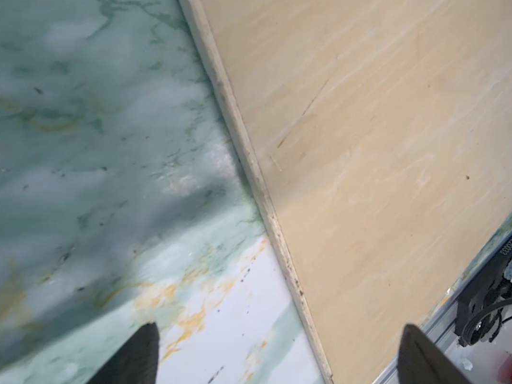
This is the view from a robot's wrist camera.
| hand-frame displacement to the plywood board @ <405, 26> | 5.8 centimetres right / 7.4 centimetres up / 8.9 centimetres forward |
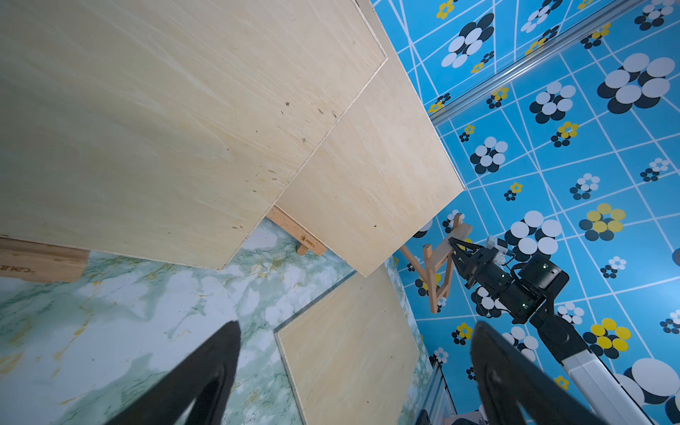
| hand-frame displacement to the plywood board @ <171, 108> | 13.4 centimetres left / 6.5 centimetres up / 12.4 centimetres forward |
